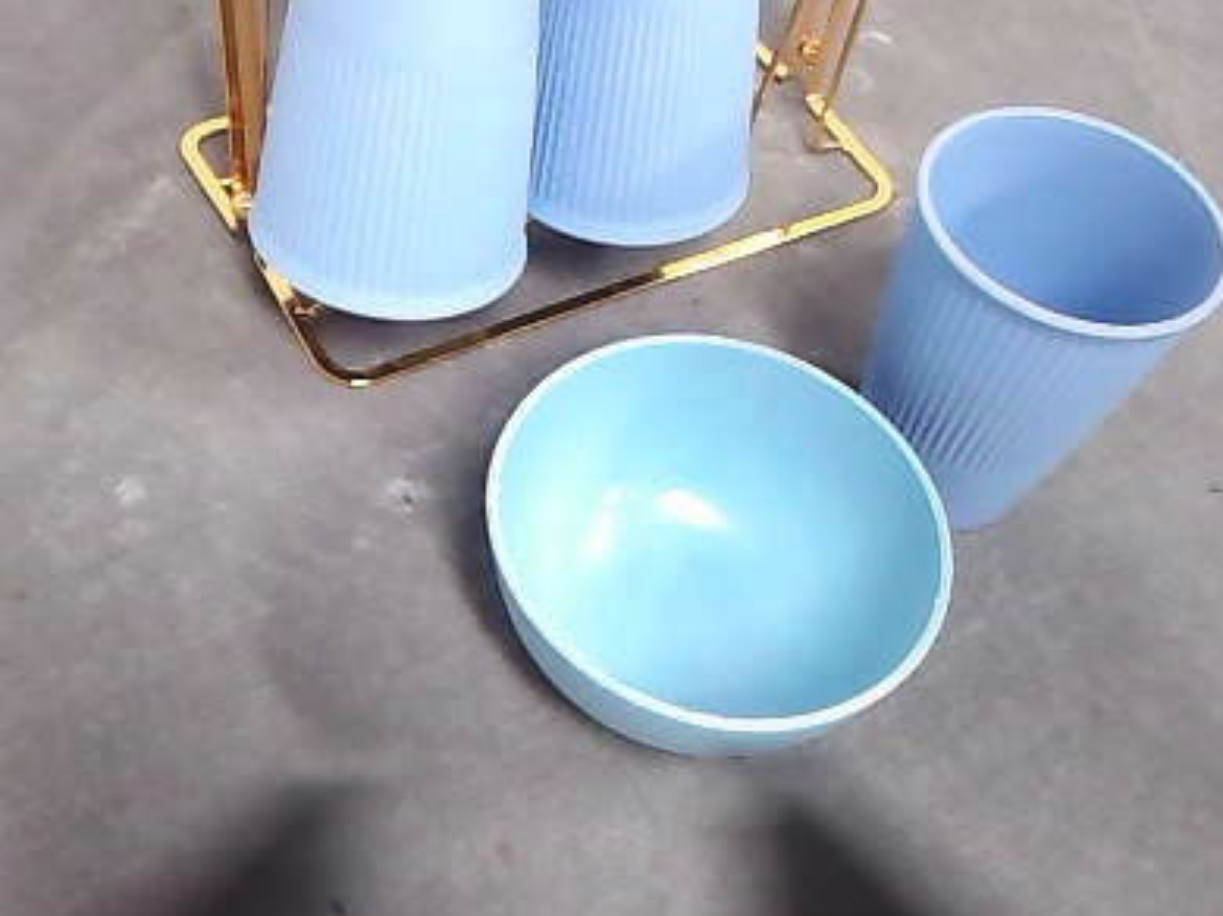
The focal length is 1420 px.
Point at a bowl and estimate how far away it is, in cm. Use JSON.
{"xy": [719, 534], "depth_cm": 41.1}
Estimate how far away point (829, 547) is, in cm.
39.8
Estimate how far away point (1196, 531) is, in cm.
45.5
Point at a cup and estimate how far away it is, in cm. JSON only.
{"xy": [1067, 246], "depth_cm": 41.3}
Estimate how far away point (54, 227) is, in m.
0.469
